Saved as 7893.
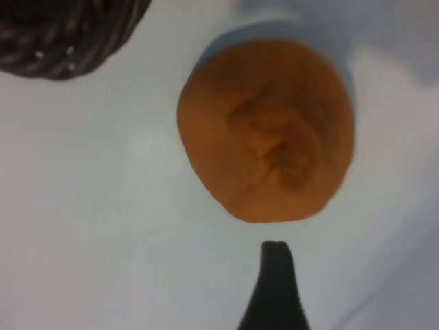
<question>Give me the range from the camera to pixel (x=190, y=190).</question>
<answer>Approximately 21.0 centimetres.</answer>
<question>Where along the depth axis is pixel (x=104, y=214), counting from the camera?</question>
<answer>Roughly 21.4 centimetres from the viewpoint.</answer>
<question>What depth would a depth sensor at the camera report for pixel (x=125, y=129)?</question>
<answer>I'd say 20.1 centimetres.</answer>
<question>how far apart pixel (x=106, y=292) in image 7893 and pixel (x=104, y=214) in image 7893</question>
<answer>5.3 centimetres</answer>
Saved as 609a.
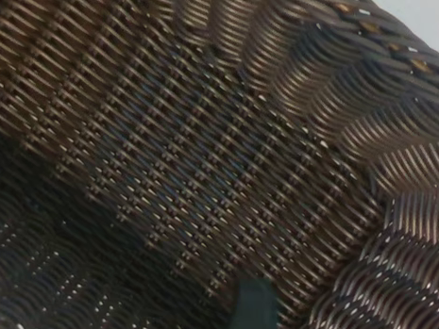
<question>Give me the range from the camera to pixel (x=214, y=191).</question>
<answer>27.5 centimetres from the camera.</answer>
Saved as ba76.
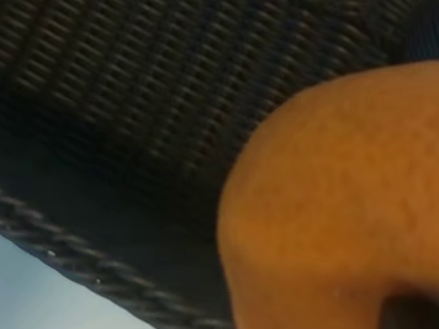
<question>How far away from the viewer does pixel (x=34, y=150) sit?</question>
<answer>It's roughly 32.8 centimetres from the lens.</answer>
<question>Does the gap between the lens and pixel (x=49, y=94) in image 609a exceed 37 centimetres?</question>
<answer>No.</answer>
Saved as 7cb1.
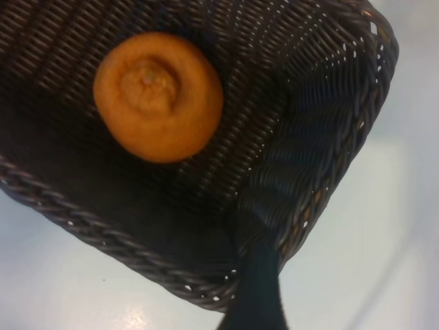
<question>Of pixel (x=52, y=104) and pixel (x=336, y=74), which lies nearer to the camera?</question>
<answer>Pixel (x=336, y=74), it seems.</answer>
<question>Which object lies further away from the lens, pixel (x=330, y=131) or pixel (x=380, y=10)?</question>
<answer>The farther one is pixel (x=380, y=10).</answer>
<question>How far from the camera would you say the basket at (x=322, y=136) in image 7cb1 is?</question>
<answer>Roughly 22.4 centimetres.</answer>
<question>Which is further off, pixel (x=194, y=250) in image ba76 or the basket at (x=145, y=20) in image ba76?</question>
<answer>Probably the basket at (x=145, y=20) in image ba76.</answer>
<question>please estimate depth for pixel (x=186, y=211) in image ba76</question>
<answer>It's 32.6 centimetres away.</answer>
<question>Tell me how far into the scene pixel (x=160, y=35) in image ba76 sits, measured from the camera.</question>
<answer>34.5 centimetres, roughly.</answer>
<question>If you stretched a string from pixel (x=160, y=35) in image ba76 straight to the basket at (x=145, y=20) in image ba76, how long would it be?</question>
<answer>Somewhere around 1.2 centimetres.</answer>
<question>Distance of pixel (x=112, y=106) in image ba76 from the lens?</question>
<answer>Maybe 34.2 centimetres.</answer>
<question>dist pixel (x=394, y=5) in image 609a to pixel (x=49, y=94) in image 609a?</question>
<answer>Approximately 20.1 centimetres.</answer>
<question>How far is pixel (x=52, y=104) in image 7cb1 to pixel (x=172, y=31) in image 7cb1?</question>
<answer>It's about 11.2 centimetres.</answer>
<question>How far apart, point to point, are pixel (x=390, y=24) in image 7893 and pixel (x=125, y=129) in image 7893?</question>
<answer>Around 15.2 centimetres.</answer>
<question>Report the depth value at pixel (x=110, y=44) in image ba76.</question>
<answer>It's about 34.8 centimetres away.</answer>
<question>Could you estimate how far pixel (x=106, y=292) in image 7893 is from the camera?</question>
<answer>Around 22.8 centimetres.</answer>
